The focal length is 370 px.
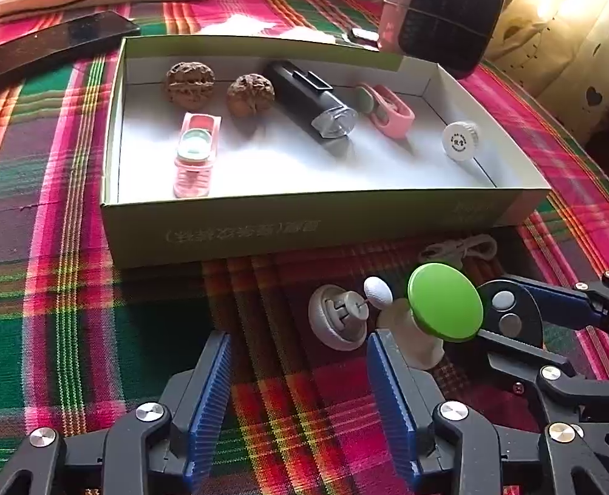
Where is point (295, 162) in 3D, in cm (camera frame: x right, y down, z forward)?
(-0.5, -4.5, 19.6)

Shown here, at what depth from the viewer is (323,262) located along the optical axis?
6.39 inches

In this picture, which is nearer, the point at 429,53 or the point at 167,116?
the point at 167,116

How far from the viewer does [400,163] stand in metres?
0.222

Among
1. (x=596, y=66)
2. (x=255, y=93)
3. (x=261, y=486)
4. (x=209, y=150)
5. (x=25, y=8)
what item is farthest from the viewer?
(x=596, y=66)

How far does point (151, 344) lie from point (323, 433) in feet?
0.222

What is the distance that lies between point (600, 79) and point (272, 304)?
97.3cm

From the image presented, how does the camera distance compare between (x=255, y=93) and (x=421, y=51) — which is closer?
(x=255, y=93)

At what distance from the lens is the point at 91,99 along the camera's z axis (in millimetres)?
193

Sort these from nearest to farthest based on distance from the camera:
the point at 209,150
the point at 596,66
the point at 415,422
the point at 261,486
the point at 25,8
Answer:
the point at 415,422 < the point at 261,486 < the point at 209,150 < the point at 25,8 < the point at 596,66

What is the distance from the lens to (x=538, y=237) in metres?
0.222

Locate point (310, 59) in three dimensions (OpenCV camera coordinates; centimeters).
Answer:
(0.5, -13.0, 23.6)

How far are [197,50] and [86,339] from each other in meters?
0.181

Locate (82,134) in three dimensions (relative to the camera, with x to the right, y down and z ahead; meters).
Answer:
(-0.122, -0.062, 0.174)

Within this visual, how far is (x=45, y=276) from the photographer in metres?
0.123

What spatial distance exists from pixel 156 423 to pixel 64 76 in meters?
0.246

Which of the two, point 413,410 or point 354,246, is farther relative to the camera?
point 354,246

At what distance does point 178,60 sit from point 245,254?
14.4 centimetres

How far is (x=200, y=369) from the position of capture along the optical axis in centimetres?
9.5

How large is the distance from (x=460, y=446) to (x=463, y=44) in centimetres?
36.5

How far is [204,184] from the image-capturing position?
0.543ft

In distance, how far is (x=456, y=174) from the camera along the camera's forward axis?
233mm

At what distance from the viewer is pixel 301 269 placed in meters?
0.157
